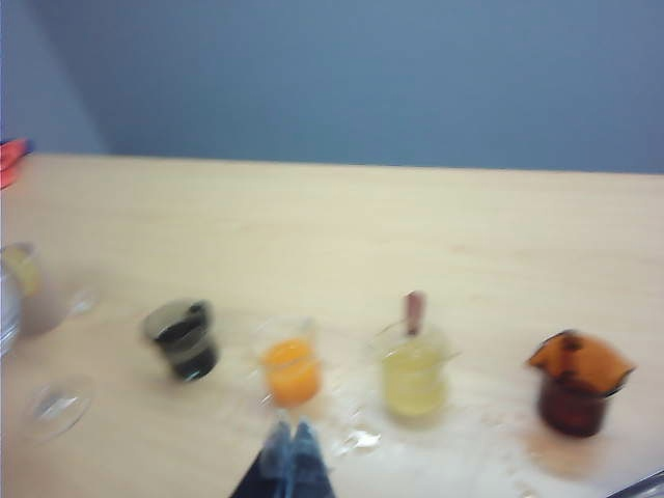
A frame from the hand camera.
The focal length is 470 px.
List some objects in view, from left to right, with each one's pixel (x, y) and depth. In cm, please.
- red object: [11, 151], 103.6 cm
- dark tinted glass cup: [180, 329], 46.4 cm
- glass of orange juice: [289, 362], 41.6 cm
- glass of yellow liquid: [414, 383], 39.1 cm
- red object: [415, 301], 44.6 cm
- brown glass cup: [570, 409], 34.7 cm

